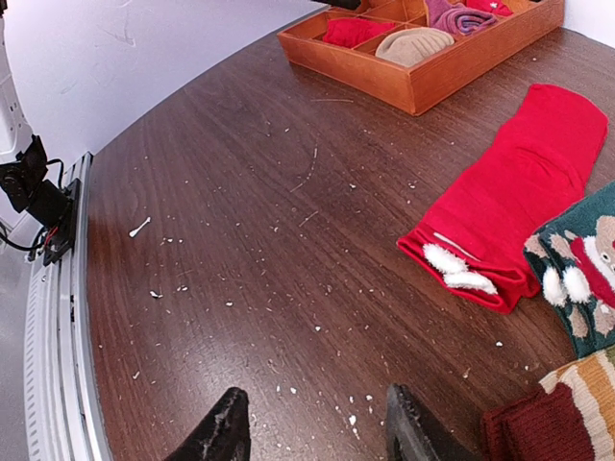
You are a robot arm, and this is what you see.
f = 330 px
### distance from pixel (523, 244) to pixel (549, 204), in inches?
1.5 in

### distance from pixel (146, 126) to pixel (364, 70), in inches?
16.0 in

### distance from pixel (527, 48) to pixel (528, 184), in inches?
9.7 in

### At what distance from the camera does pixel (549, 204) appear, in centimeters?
17.5 cm

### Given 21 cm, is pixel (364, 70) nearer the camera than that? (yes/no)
No

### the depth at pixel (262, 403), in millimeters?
177 mm

